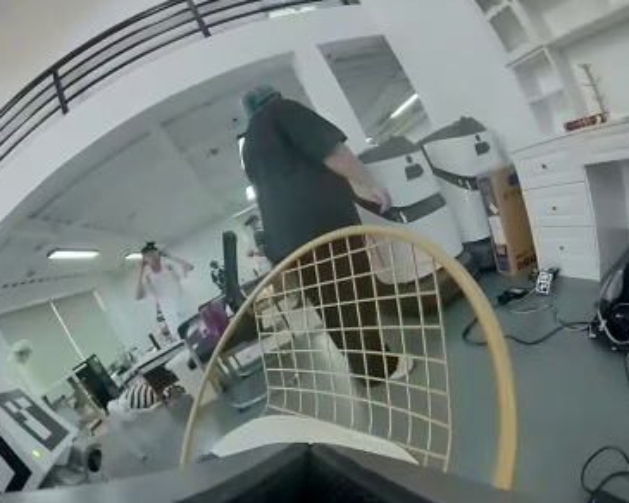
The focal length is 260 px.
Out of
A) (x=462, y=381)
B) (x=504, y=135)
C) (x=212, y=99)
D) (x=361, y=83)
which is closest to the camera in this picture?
(x=462, y=381)

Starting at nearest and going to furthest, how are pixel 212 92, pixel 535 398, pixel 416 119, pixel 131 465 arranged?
pixel 535 398 → pixel 131 465 → pixel 212 92 → pixel 416 119

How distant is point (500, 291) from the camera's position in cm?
137.4

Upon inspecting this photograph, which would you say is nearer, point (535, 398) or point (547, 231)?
point (535, 398)

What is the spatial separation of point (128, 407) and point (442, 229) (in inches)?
124.30

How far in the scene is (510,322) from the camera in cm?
105.7

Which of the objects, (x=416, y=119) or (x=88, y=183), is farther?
(x=416, y=119)

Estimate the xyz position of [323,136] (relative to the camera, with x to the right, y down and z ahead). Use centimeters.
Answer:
(3.4, -46.0, 104.8)

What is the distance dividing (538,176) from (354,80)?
343.0cm

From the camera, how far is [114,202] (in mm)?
3490

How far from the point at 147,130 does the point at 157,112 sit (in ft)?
1.675

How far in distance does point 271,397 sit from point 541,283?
5.467 ft

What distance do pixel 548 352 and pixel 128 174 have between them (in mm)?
4392

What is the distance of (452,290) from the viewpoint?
1.528 metres

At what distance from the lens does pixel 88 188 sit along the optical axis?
9.168 feet

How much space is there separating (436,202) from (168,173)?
3748mm

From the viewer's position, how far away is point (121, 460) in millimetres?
1295

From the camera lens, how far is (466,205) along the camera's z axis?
1704mm

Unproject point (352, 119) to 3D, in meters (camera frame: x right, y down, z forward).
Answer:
(0.342, -1.225, 2.387)

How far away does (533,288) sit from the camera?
3.966 ft

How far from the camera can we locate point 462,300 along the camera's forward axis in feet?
4.934

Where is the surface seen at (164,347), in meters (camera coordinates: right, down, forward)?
(-1.375, 0.811, 2.056)

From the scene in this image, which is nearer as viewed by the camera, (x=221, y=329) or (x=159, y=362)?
(x=221, y=329)
